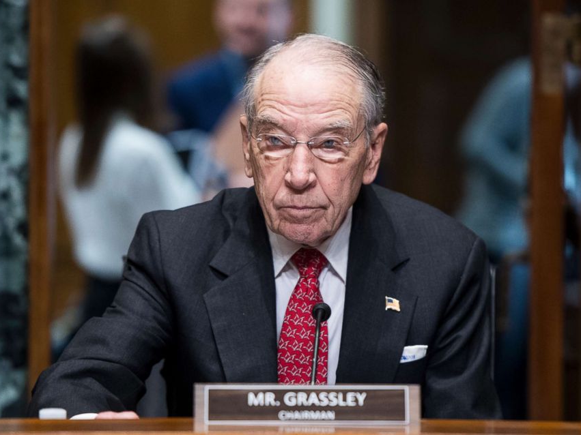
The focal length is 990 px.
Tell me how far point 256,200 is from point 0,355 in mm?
1388

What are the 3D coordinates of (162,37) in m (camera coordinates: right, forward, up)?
(-0.90, 7.01, 1.26)

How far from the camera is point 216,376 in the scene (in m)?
2.14

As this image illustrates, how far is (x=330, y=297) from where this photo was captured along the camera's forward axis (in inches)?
88.1

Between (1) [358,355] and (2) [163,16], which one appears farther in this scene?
(2) [163,16]

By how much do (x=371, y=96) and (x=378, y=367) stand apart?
1.94ft

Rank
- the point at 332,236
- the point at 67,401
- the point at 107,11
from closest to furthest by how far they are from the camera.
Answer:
the point at 67,401 < the point at 332,236 < the point at 107,11

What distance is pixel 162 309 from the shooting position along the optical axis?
2189mm

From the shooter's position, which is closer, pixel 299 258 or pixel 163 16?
pixel 299 258

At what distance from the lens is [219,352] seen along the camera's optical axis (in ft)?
6.99

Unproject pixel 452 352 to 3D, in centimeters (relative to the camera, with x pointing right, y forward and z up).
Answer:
(35, 218, -30)

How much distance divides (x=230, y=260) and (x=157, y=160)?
7.57 feet

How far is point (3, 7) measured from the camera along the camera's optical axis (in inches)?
129

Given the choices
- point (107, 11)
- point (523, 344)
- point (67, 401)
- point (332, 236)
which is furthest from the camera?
point (107, 11)

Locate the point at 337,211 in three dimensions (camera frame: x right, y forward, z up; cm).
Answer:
(10, 213, 1)

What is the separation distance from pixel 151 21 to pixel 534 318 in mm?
4247

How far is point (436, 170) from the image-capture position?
7259 millimetres

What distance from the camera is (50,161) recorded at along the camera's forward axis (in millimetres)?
3353

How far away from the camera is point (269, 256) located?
2.26 m

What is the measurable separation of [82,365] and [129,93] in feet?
8.89

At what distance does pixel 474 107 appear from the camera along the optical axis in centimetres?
715

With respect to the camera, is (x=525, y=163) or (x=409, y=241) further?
(x=525, y=163)

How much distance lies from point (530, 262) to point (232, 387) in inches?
87.1
